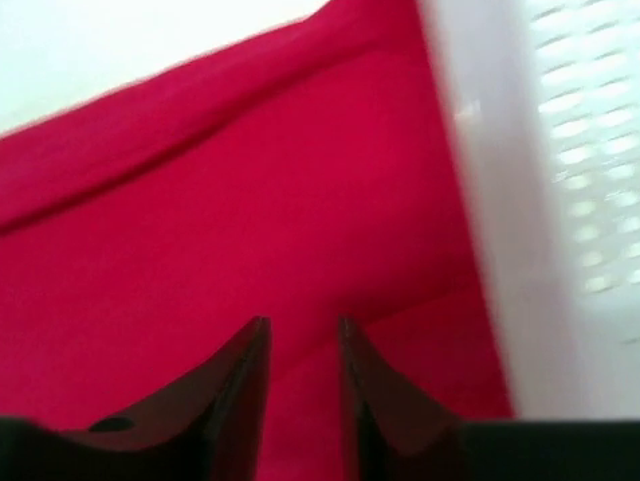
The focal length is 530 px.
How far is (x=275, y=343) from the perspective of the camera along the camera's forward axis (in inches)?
7.76

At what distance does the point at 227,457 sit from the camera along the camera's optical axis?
8.5 cm

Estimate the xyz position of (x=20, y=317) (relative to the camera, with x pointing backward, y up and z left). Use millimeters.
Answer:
(-215, -32, 124)

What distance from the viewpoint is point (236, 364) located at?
0.104 meters

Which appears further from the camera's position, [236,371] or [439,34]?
[439,34]

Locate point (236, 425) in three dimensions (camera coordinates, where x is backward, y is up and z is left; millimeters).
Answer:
(-95, -34, 15)

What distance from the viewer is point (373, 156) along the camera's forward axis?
195 mm

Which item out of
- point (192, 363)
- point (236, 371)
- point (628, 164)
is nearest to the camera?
point (236, 371)

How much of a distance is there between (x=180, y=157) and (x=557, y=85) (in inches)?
5.59

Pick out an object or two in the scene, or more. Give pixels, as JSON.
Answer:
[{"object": "white mesh basket", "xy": [620, 144]}]

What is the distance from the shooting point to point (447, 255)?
192 millimetres

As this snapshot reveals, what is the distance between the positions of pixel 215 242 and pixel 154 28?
0.085 meters

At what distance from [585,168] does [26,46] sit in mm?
219

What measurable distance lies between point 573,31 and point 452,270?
0.094 metres

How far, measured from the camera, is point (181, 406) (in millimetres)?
82

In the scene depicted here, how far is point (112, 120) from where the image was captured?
0.672 feet

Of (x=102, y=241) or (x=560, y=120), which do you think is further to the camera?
(x=102, y=241)

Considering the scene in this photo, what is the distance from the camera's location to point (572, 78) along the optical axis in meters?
0.189
